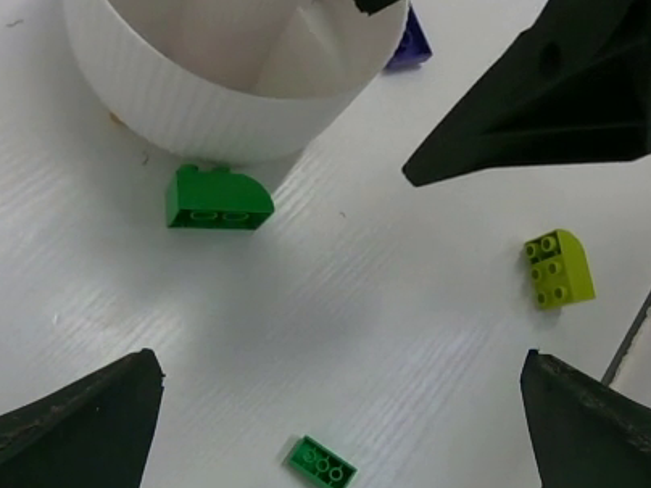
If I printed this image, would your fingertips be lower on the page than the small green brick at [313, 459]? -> No.
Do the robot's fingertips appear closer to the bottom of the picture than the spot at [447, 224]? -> Yes.
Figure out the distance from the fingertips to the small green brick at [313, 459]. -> Approx. 17.9 centimeters.
